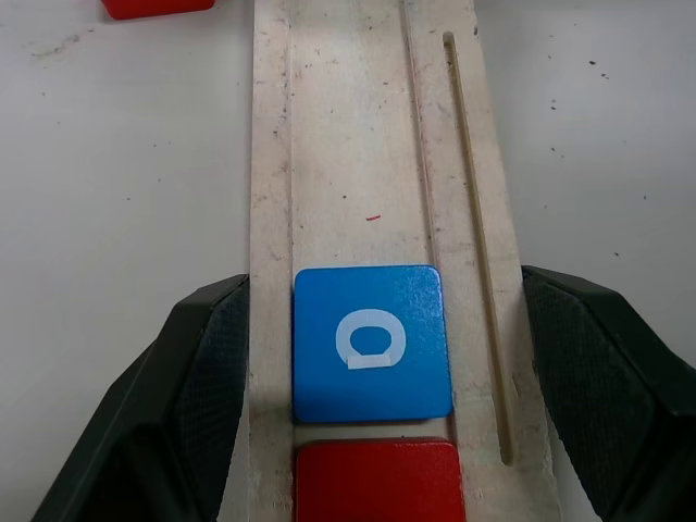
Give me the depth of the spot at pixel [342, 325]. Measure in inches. Close to 3.6 in.
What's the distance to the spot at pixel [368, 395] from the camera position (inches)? 3.4 in.
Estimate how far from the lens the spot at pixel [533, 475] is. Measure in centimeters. Somewhere near 8.7 cm.
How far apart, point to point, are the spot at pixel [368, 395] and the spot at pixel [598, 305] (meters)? About 0.046 m apart.
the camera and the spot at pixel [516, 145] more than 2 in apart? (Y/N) Y
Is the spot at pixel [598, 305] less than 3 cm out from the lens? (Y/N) N
